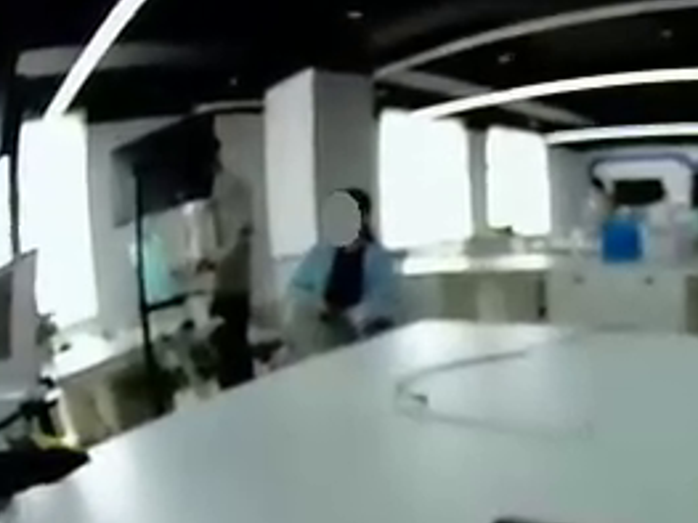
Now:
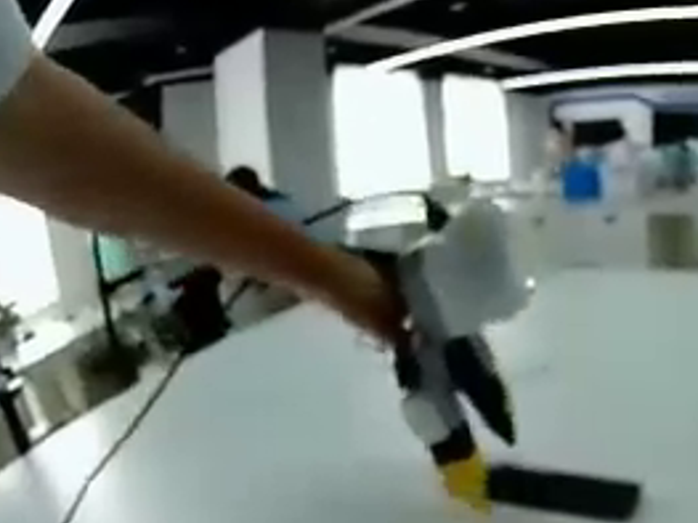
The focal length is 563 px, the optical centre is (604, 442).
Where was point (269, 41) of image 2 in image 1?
[319, 81]
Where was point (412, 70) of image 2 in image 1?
[458, 119]
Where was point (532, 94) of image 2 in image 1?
[574, 149]
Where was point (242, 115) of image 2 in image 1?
[290, 152]
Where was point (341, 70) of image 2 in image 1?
[388, 115]
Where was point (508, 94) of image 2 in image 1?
[551, 148]
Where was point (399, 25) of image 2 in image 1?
[447, 73]
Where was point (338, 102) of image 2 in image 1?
[384, 147]
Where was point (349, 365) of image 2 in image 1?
[389, 412]
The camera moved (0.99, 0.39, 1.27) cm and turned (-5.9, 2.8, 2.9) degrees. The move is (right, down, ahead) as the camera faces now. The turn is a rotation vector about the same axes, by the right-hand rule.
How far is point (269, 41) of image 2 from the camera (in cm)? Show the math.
In image 1: (319, 81)
Lens distortion: too large to triangulate
Estimated depth ~ 265.4 cm
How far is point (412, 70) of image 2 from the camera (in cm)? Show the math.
In image 1: (458, 119)
Lens distortion: too large to triangulate
Estimated depth ~ 391.6 cm
